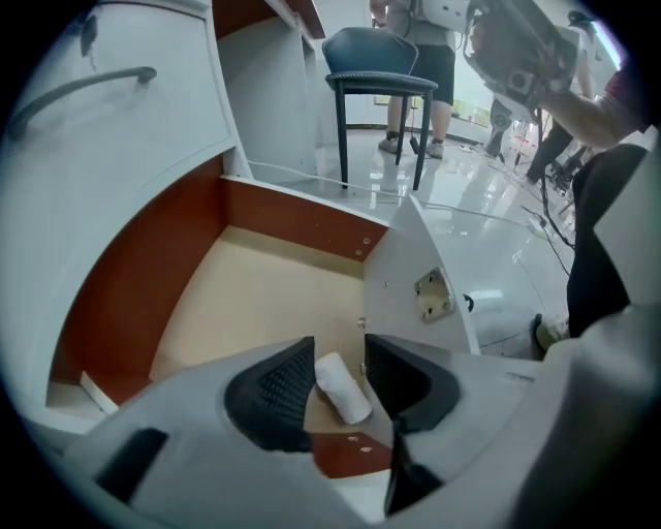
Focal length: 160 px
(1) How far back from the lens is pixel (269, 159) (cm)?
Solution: 59.0
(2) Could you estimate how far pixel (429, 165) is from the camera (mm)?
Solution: 788
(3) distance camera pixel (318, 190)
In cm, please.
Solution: 62.9
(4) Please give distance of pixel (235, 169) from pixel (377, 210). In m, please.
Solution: 0.445
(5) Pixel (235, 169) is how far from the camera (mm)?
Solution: 195
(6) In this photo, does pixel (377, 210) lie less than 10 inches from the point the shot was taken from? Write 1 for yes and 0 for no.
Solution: 0
